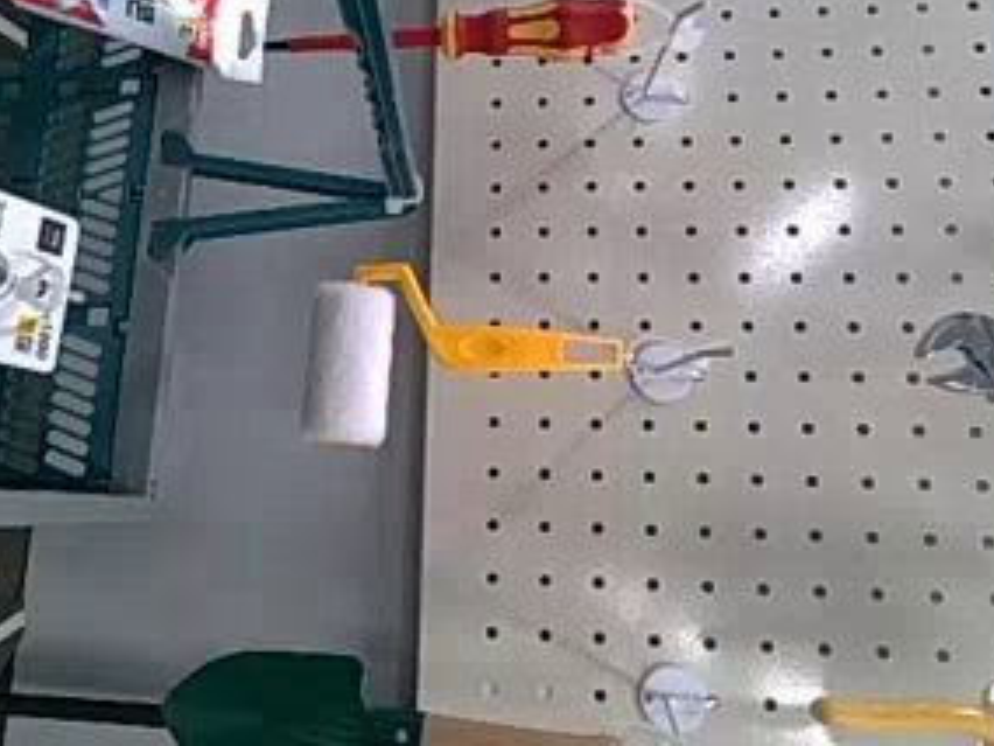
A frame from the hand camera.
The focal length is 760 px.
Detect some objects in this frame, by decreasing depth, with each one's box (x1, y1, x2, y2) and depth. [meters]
- metal pegboard hook: [620, 0, 707, 123], 0.468 m
- metal pegboard hook: [626, 340, 735, 403], 0.430 m
- metal pegboard hook: [637, 665, 721, 746], 0.394 m
- yellow handled tool: [357, 263, 626, 371], 0.376 m
- yellow paint roller: [301, 263, 626, 448], 0.366 m

